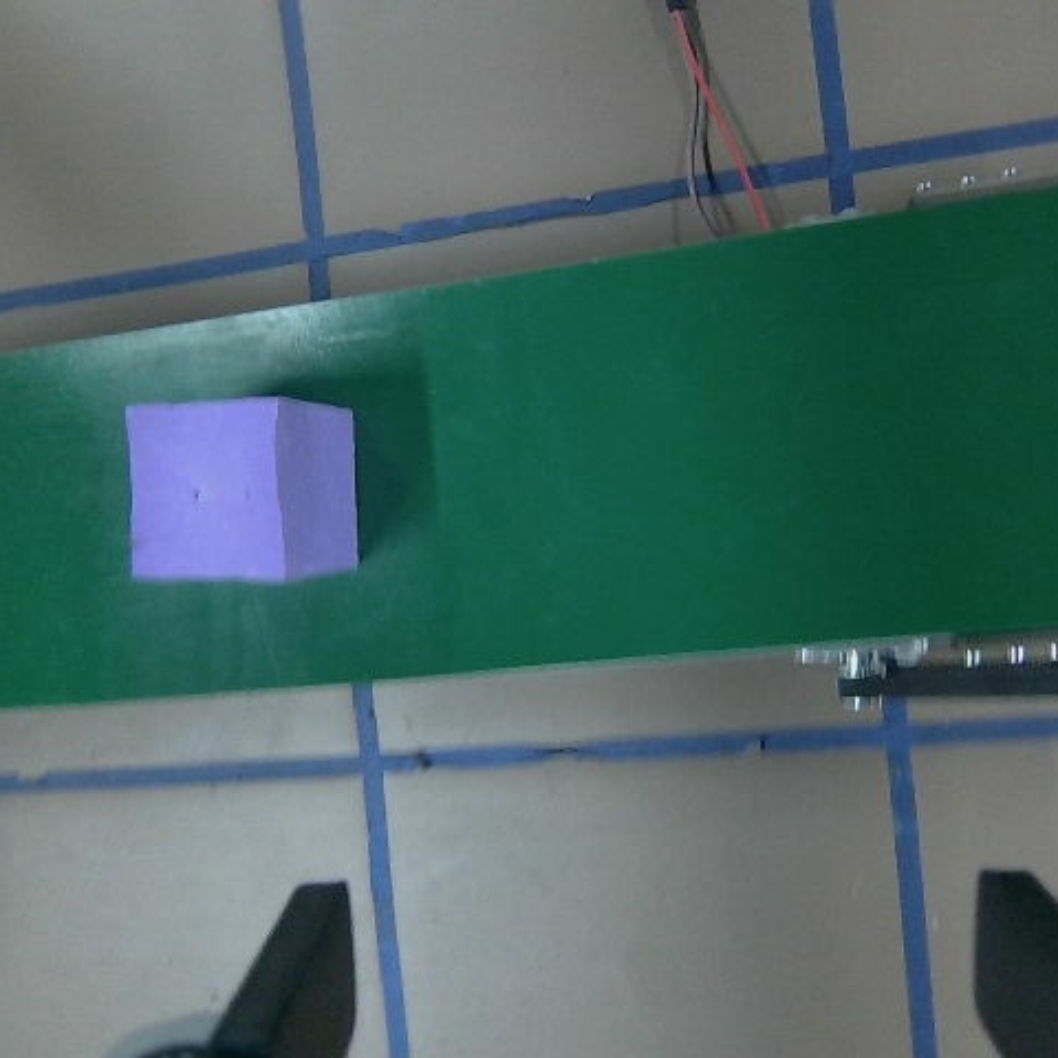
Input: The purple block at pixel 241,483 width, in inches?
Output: 3.2 inches.
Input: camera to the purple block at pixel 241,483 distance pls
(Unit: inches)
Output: 14.5 inches.
